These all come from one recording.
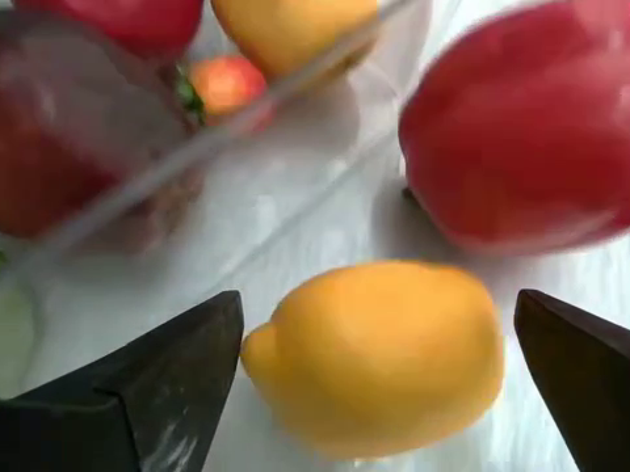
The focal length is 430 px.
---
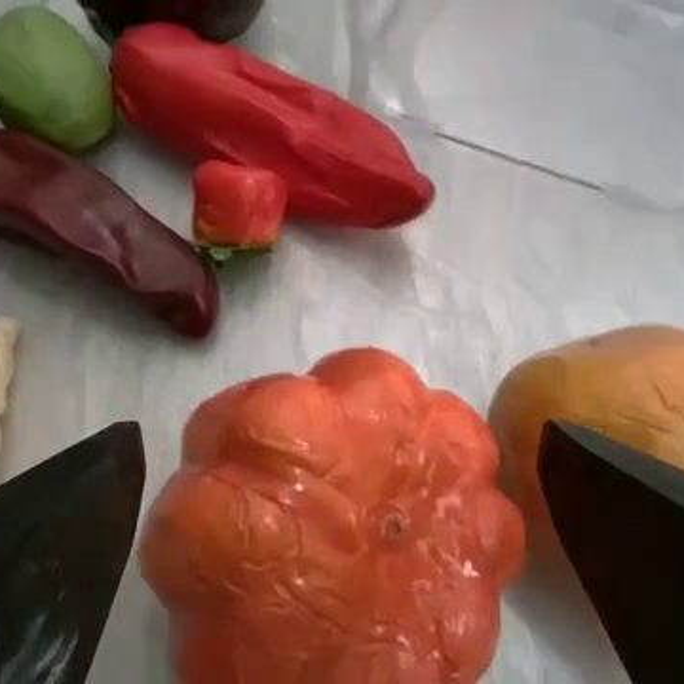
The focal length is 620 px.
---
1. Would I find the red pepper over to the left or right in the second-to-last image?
right
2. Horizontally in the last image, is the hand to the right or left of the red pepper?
right
